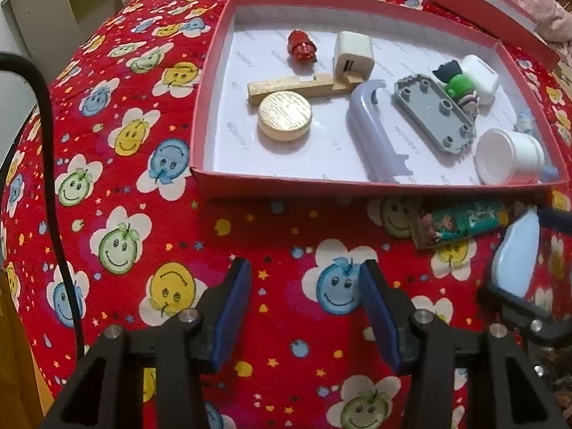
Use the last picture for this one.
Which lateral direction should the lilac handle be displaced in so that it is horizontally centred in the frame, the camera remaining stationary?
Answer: Left.
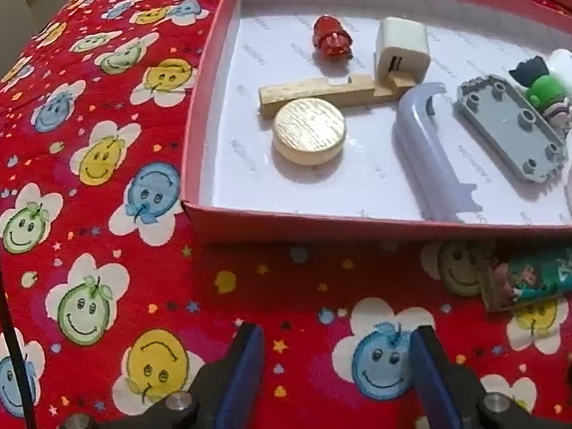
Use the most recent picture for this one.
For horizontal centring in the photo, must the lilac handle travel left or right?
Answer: Left.
